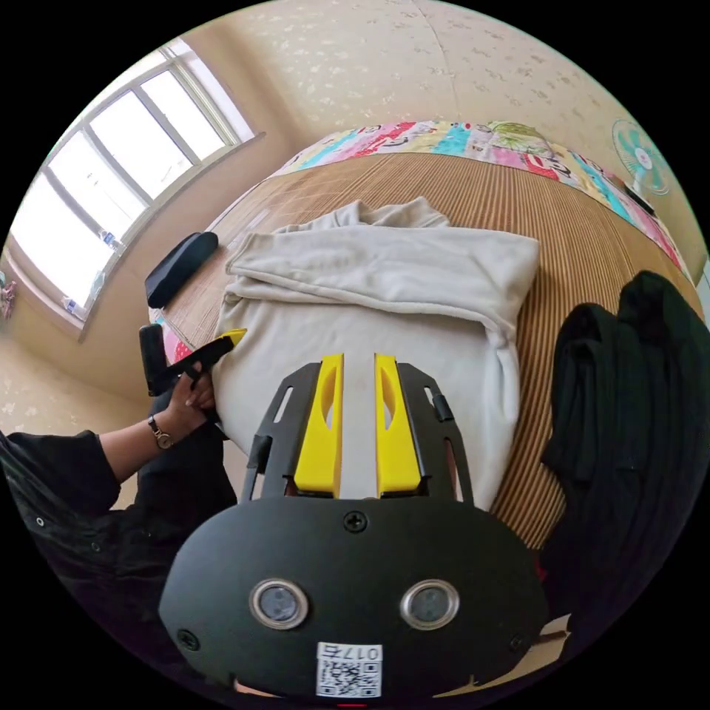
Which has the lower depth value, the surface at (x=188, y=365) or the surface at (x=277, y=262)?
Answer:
the surface at (x=188, y=365)
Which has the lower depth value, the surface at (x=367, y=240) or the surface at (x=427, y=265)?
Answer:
the surface at (x=427, y=265)
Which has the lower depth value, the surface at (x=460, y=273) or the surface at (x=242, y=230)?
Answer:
the surface at (x=460, y=273)
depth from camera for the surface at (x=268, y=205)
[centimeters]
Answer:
69.7 cm
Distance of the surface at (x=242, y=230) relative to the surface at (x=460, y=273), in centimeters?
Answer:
82.4 cm
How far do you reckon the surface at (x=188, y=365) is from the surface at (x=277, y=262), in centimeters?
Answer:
26.0 cm
